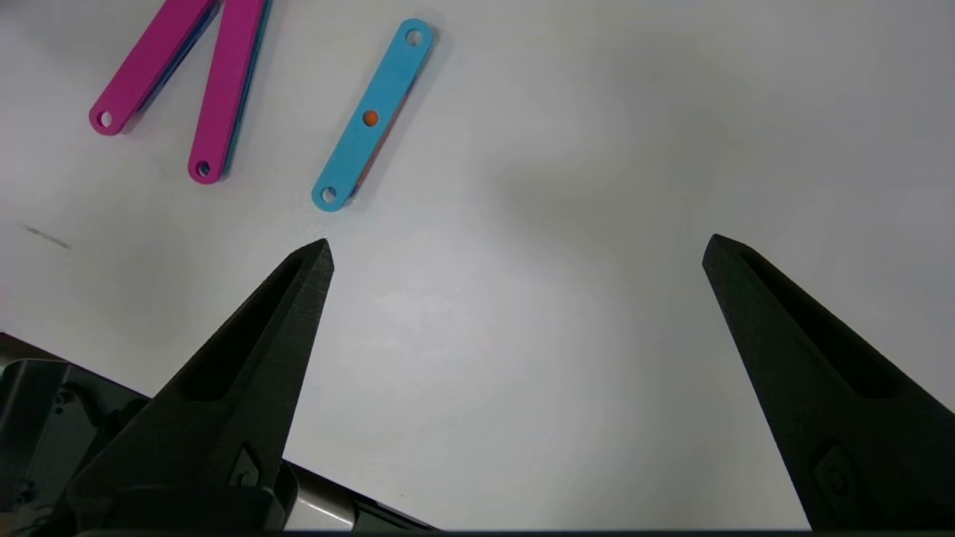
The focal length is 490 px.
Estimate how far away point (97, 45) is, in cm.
29.4
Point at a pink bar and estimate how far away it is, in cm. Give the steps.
Location: (147, 73)
Edges: (133, 49), (164, 71)
Apparent span = √((164 − 133)² + (71 − 49)²) = 38 px
True span ≈ 2.2 cm
Distance from the camera = focal length × true span ÷ apparent span = 490 × 2.2 ÷ 38 = 28.4 cm
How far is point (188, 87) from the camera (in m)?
0.29
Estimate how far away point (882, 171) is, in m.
0.27
